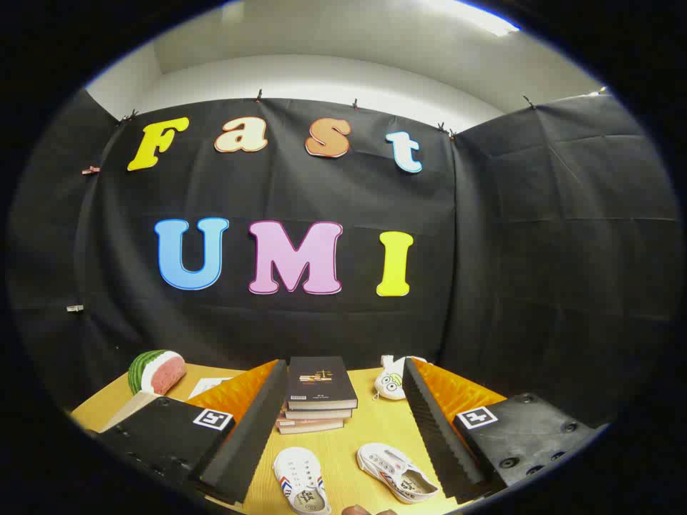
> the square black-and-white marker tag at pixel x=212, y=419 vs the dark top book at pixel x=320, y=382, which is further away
Probably the dark top book.
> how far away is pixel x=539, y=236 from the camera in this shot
Somewhere near 71.2 centimeters.
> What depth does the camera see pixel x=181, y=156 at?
Estimated at 73.8 centimeters.
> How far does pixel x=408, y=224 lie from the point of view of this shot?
Depth: 99.4 centimeters.
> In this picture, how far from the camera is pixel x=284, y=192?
Somewhere near 85.1 centimeters.
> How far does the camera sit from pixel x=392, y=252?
Around 96.7 centimeters.
